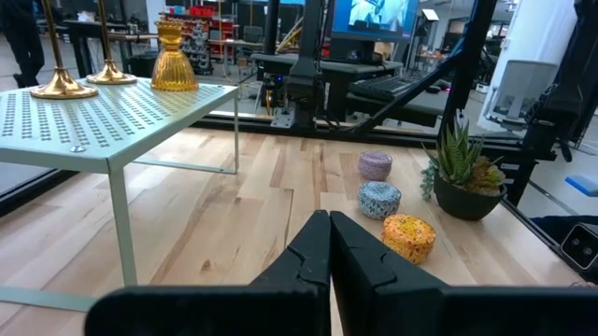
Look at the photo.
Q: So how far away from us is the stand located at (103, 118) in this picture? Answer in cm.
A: 29.7cm
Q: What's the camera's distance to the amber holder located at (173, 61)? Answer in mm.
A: 443mm
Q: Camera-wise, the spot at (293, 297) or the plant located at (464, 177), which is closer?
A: the spot at (293, 297)
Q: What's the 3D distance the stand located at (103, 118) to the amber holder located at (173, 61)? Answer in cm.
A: 18.2cm
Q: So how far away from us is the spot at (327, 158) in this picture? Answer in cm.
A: 64.4cm
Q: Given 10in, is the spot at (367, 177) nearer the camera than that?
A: no
